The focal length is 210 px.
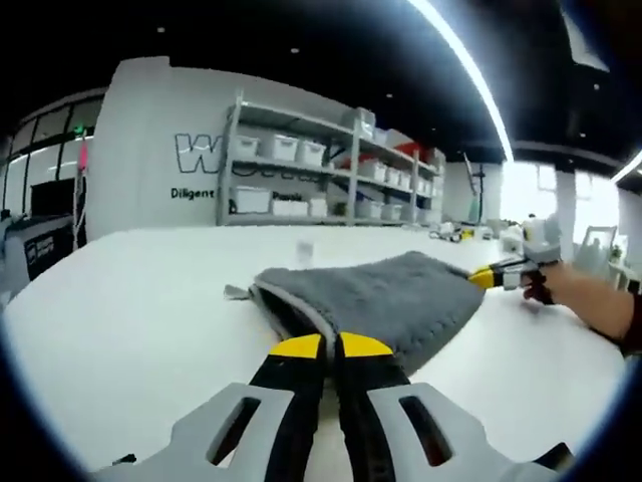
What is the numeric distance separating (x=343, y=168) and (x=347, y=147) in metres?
0.34

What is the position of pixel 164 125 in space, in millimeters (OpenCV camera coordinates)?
(-1795, -1291, 1611)

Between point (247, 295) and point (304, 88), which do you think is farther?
point (304, 88)

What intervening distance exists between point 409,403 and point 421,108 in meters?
4.12

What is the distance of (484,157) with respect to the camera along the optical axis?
4144mm

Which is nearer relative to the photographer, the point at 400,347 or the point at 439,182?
the point at 400,347

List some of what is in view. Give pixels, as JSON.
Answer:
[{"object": "grey towel", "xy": [387, 296]}, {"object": "metal shelving rack", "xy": [331, 166]}, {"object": "grey wall", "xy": [161, 110]}]

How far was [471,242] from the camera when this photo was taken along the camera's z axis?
0.99 metres

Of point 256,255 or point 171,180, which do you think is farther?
point 171,180

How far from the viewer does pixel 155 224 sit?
1807 millimetres

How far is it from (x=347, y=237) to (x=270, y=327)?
2.128ft

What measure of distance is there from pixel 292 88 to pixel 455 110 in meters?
2.82

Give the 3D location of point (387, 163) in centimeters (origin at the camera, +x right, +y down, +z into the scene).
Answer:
(119.8, -146.9, 374.9)

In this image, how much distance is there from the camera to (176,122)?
1.70 m

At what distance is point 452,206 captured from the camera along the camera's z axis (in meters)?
5.11

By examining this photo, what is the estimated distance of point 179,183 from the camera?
1.90m

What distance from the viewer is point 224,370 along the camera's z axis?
12.3cm

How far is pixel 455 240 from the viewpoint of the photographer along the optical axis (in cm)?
92.4
